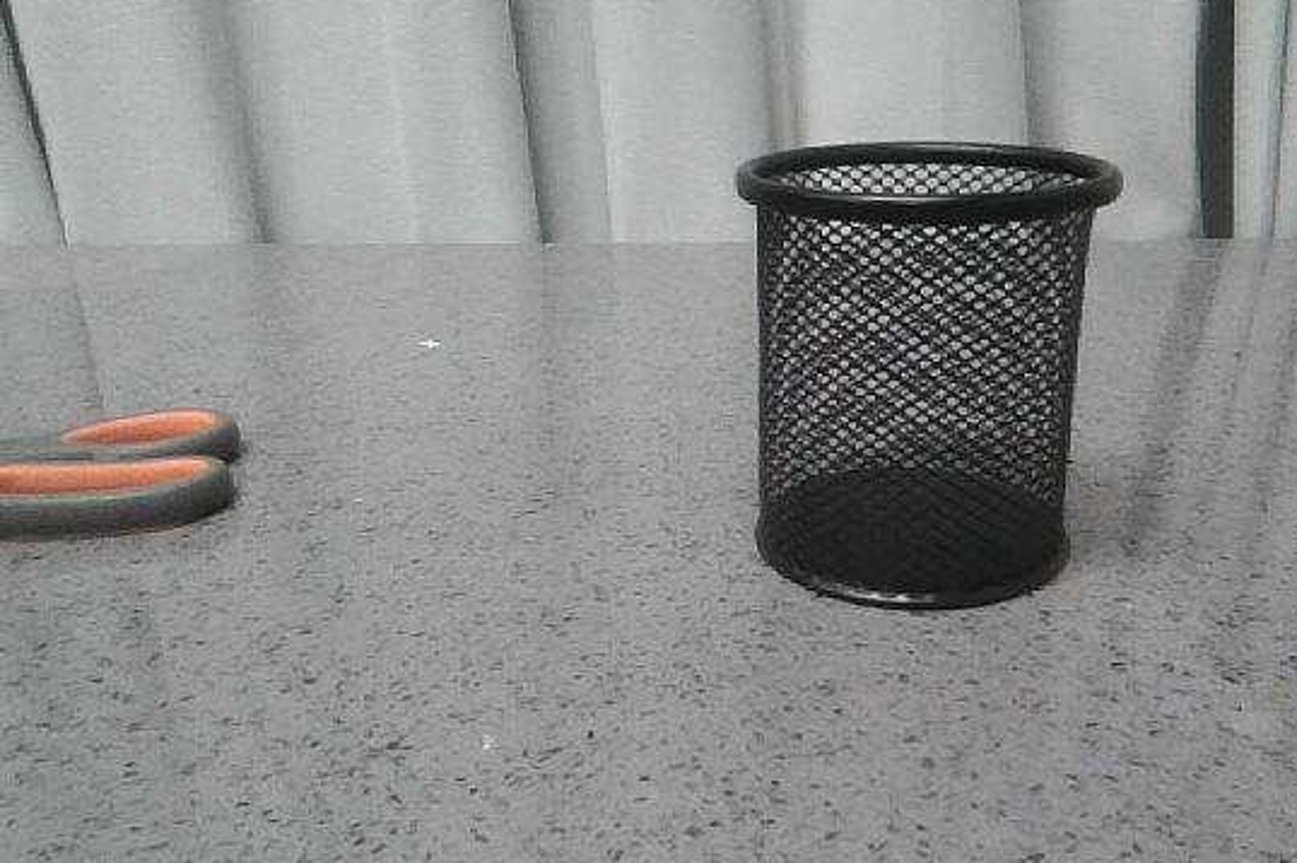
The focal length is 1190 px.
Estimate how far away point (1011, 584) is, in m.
0.281
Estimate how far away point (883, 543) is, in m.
0.276
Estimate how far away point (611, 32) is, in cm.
63.3
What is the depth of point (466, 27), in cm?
62.6
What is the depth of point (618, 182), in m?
0.666
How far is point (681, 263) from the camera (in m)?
0.680
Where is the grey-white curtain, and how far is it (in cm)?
(153, 95), 63.8 cm
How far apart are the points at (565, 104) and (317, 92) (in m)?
0.143
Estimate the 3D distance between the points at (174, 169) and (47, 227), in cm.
8.4
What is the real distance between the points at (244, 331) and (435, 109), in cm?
17.7
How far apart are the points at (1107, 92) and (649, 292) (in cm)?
28.8
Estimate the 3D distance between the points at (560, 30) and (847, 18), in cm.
16.6
